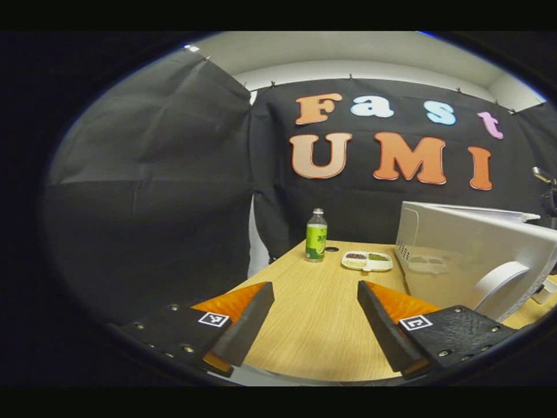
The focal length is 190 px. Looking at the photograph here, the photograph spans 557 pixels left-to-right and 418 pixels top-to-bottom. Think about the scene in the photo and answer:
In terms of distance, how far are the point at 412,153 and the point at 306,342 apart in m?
0.924

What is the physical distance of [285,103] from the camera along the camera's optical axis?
983 mm

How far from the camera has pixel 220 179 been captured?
33.78 inches

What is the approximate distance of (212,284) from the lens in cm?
82.0

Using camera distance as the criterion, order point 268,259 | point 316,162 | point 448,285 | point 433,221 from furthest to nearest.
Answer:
point 268,259, point 316,162, point 433,221, point 448,285

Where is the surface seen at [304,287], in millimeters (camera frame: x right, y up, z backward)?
(52, -204, -386)

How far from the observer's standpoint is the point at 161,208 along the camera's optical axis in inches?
23.29

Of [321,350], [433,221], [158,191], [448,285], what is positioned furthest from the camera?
[158,191]

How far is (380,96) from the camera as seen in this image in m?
0.727

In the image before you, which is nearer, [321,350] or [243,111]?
[321,350]

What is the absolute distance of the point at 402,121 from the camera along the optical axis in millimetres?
686

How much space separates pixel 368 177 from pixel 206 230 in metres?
0.804

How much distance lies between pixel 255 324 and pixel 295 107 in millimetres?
1153

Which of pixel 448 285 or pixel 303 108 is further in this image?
pixel 303 108

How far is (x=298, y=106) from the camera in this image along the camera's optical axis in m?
0.946

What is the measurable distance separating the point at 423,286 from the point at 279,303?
281 mm

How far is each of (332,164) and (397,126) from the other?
1.361 feet

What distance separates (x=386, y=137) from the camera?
0.726 metres

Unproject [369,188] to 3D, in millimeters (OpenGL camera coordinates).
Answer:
(421, 113, -789)

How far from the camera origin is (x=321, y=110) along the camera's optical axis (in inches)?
34.87

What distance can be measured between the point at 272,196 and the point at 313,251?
606mm

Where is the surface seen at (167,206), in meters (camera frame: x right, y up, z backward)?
(-0.425, 0.013, -0.618)

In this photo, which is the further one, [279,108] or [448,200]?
[279,108]
